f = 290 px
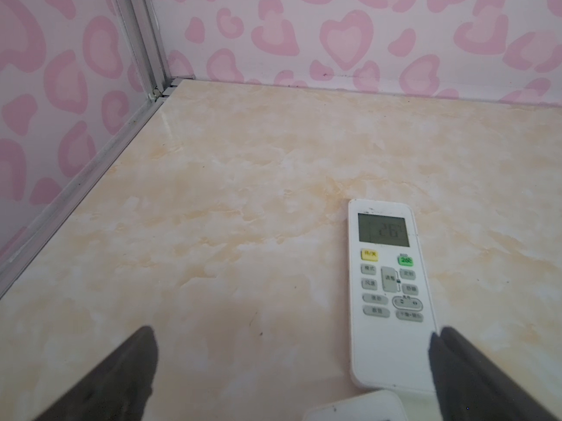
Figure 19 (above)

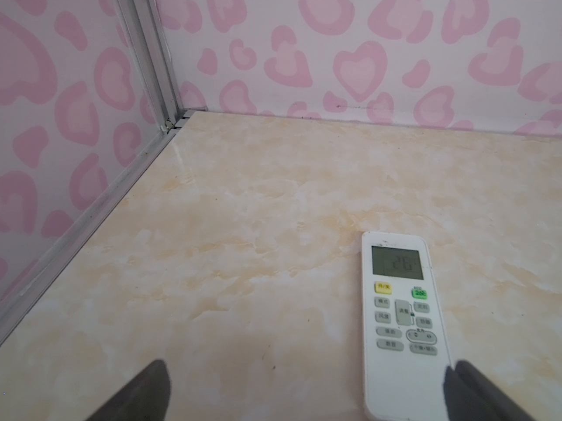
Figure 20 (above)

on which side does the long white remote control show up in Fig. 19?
Right
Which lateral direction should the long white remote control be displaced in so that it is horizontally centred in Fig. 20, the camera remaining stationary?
Left
